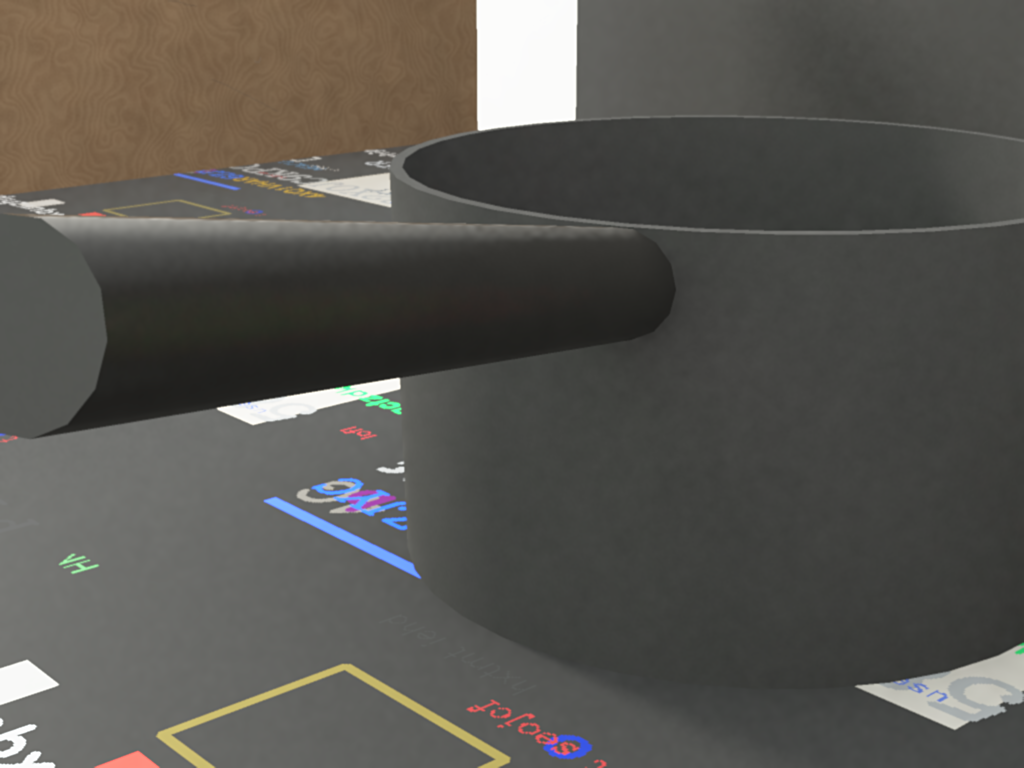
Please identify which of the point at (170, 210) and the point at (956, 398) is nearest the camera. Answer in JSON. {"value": "point at (956, 398)"}
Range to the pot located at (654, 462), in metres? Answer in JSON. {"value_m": 0.32}
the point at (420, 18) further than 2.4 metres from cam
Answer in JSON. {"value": false}
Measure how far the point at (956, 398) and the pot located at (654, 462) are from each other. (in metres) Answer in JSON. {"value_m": 0.06}
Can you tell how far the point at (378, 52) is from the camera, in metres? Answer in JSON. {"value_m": 1.01}
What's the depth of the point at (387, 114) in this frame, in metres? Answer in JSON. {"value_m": 1.03}
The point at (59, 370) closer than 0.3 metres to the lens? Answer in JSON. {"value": true}
